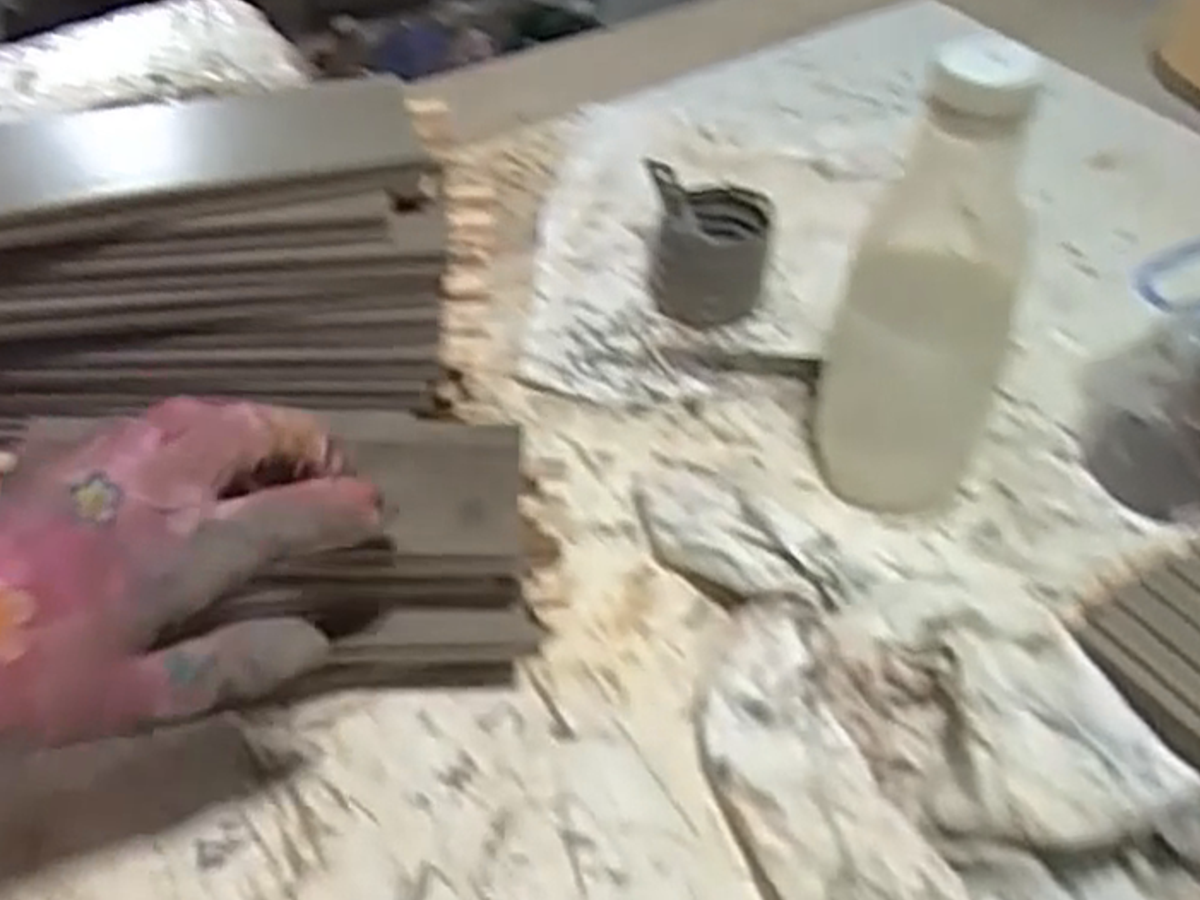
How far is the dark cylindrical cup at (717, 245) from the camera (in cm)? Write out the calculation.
Opposite edges: (647, 161), (750, 315)
Physical span ≈ 10.5 cm
Apparent span = √((750 − 647)² + (315 − 161)²) = 185 px
Focal length ≈ 1170 px
Depth = focal length × physical span / apparent span = 1170 × 10.5 / 185 = 66.4 cm
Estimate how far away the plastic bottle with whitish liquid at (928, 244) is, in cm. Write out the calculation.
Opposite edges: (1019, 44), (865, 507)
Physical span ≈ 20.9 cm
Apparent span = √((1019 − 865)² + (507 − 44)²) = 488 px
Depth = focal length × physical span / apparent span = 1170 × 20.9 / 488 = 50.1 cm
